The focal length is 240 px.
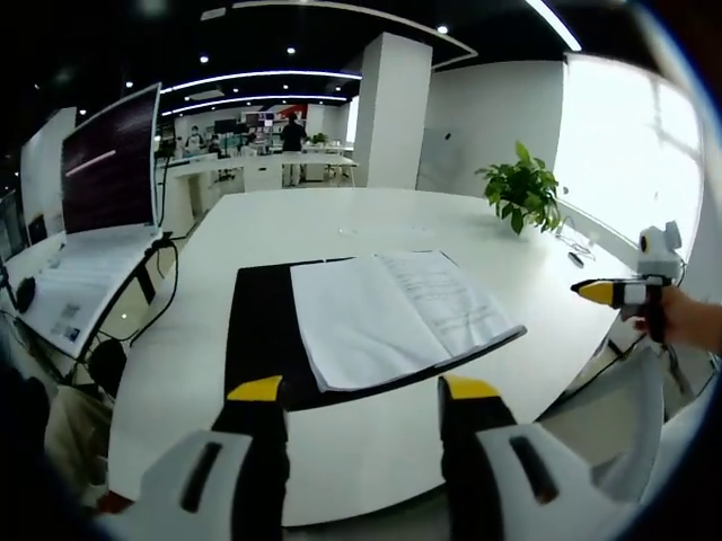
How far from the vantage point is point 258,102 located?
5.156 metres

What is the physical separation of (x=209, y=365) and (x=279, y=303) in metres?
0.159

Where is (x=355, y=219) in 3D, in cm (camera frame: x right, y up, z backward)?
(-2.3, 16.5, -75.5)

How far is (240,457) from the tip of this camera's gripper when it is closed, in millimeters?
81

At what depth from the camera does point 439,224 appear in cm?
80.3

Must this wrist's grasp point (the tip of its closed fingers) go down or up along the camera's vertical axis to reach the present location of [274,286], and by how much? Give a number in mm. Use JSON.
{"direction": "up", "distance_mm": 29}

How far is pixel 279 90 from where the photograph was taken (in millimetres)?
5020

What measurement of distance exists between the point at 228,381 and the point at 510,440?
298 millimetres

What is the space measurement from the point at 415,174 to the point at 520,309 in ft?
9.846

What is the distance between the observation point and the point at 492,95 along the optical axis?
2127 mm

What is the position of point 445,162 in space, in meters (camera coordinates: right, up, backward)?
(1.226, 1.613, -3.152)

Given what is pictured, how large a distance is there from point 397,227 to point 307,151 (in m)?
4.393

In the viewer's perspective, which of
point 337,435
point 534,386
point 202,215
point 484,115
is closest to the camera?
point 337,435

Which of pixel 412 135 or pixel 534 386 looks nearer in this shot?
pixel 534 386

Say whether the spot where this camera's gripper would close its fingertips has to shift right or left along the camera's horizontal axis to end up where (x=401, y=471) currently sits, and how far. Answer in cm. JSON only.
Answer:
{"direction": "right", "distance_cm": 3.4}

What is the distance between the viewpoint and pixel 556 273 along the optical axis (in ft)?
1.929

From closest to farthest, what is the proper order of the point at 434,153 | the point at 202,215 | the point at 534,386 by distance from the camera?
the point at 534,386 < the point at 202,215 < the point at 434,153

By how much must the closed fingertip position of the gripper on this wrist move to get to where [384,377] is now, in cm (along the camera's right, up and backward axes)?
(2.2, -7.3, -15.7)

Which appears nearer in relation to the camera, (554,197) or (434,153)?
(554,197)

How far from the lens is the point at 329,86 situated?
204.09 inches

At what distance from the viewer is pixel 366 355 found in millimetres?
299

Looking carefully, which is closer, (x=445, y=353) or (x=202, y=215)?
(x=445, y=353)

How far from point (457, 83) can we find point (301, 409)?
13.588 ft

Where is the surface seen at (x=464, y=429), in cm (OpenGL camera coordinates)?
(3.5, -5.5, -6.3)

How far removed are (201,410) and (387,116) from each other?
3075 millimetres

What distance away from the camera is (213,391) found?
220mm

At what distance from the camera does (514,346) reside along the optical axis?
326mm
